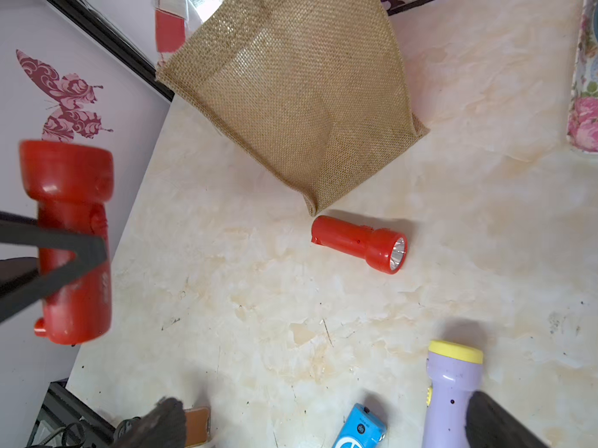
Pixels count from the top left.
### If you crop this photo from the top edge downward, is the red flashlight @ (380, 246) the last of the two to be cut away, compared with the lilac flashlight @ (454, 362)?
A. no
B. yes
A. no

### Is the statement 'the lilac flashlight @ (454, 362) is to the right of the gripper, as the camera sees it' true or false?
A. true
B. false
A. true

### If y increases upward from the bottom of the image, is the y of the red flashlight @ (380, 246) minus the y of the lilac flashlight @ (454, 362) negative or positive?
A. positive
B. negative
A. positive

